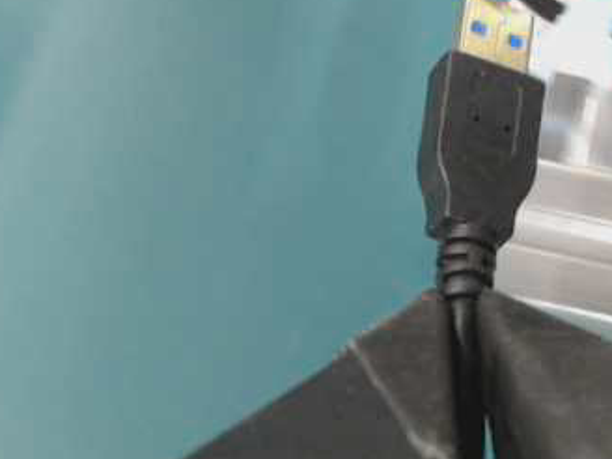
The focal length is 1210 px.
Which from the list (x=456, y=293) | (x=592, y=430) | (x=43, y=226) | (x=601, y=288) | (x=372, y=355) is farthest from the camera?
(x=43, y=226)

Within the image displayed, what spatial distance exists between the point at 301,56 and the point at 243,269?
5.2 cm

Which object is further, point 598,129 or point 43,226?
point 43,226

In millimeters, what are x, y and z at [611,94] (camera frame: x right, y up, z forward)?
(59, 26, 232)

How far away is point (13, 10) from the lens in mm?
278

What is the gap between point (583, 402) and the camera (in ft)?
0.318

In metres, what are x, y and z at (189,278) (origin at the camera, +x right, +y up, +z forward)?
(-0.024, -0.010, 0.252)

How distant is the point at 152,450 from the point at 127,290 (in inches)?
1.34

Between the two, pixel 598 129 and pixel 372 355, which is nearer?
pixel 372 355

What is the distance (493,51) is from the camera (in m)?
0.168

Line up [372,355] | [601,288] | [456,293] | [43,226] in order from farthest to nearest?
[43,226] → [601,288] → [456,293] → [372,355]

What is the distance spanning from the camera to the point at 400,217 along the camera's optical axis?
10.12 inches

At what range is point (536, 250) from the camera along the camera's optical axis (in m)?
0.222

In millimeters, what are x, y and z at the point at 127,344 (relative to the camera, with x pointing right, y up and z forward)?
(-36, -23, 247)

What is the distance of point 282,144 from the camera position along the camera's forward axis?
0.264 meters

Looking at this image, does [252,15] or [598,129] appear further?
[252,15]

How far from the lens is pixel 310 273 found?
0.828ft

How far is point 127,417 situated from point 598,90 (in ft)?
0.367

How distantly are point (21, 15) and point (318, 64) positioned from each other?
67 millimetres

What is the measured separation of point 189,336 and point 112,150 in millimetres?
46

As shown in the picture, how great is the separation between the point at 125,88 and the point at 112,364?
0.206ft

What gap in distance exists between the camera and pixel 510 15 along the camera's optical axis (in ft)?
0.558

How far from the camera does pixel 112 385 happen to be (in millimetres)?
244
